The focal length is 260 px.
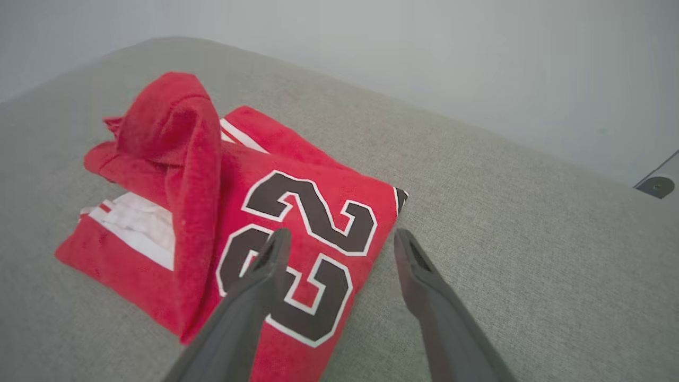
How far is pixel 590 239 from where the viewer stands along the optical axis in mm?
208

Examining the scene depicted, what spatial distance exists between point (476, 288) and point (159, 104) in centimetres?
22.6

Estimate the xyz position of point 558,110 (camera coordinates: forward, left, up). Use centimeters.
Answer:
(43.3, -37.5, 13.7)

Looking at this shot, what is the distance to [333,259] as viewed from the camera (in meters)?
0.149

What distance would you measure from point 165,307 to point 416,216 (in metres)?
0.184

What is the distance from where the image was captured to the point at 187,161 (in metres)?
0.142

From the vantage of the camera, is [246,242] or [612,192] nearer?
[246,242]

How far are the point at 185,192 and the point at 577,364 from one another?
0.823 ft

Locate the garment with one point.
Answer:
[186, 158]

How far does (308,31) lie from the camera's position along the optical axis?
2.010 ft

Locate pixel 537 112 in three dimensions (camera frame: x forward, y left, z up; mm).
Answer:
(454, -354, 138)

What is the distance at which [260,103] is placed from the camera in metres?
0.311

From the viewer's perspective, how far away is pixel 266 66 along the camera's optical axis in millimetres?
391

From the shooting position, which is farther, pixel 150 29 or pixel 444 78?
pixel 150 29

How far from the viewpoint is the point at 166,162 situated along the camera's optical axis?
17.2 cm

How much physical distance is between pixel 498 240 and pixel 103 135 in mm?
394

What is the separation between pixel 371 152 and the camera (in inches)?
10.28

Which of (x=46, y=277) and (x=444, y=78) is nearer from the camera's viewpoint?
(x=46, y=277)
